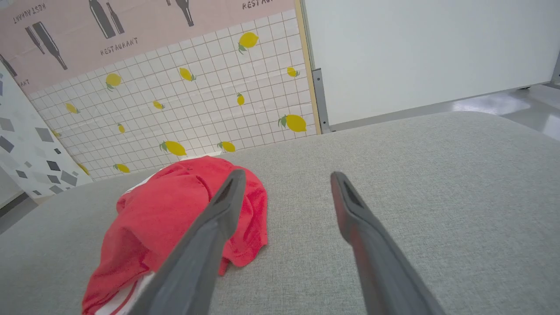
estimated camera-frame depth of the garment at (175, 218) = 19 centimetres
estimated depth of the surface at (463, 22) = 89 centimetres
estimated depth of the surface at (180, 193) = 21 centimetres
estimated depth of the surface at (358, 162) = 32 centimetres
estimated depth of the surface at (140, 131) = 102 centimetres
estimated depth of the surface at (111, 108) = 96 centimetres
